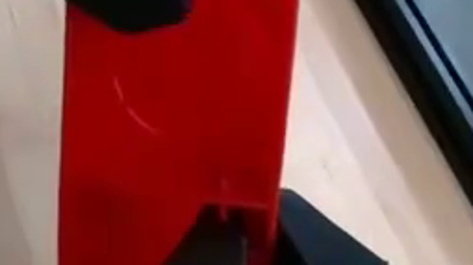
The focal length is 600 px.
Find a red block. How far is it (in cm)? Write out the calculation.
Pixel: (178, 91)
Endpoints: (61, 162), (279, 182)
Span in pixels = sqrt((279 - 61)^2 + (182 - 162)^2) = 219 px
Actual span ≈ 3.2 cm
Depth = focal length * actual span / span in pixels = 600 * 3.2 / 219 = 8.8 cm
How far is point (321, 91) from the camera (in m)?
0.264
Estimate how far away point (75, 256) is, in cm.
9.3
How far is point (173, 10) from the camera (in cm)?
8.1
